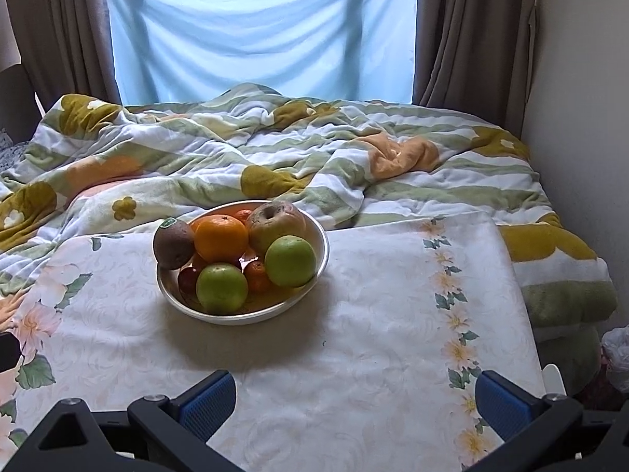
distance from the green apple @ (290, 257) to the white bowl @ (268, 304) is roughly 5.7 cm
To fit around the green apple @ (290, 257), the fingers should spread 5.1 cm.
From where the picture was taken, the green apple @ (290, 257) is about 37.3 cm away.
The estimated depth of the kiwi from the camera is 37.6 cm.
